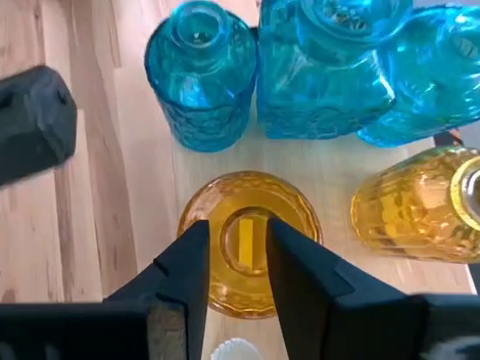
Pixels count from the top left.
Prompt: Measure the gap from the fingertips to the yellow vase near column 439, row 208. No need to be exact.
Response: My estimate: 11 cm.

